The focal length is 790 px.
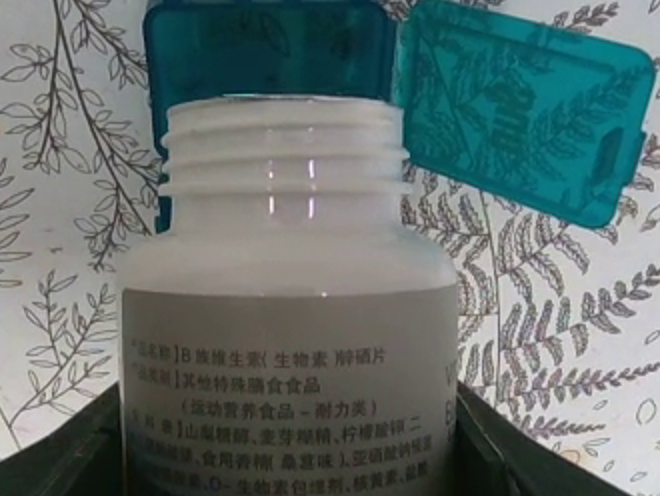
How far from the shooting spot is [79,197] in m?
0.16

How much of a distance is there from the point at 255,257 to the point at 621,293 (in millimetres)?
126

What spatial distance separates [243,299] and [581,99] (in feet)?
0.18

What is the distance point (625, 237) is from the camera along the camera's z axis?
0.18 meters

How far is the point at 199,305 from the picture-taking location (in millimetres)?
98

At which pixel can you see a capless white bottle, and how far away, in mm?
[283, 167], 102 mm

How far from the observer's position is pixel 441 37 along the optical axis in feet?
0.39

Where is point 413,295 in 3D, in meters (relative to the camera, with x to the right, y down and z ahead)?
(0.011, 0.006, 0.103)

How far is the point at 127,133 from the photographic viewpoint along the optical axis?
0.15m

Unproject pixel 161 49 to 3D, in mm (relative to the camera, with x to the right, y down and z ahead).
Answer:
(-26, -30, 119)

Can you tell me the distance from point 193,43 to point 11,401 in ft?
0.38

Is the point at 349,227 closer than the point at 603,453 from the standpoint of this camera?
Yes

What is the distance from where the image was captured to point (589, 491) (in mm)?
89

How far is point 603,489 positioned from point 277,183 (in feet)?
0.18

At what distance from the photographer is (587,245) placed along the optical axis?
185mm

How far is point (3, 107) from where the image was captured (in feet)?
0.48

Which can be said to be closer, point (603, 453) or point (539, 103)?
point (539, 103)

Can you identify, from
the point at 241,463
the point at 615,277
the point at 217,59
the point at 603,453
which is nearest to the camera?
the point at 241,463
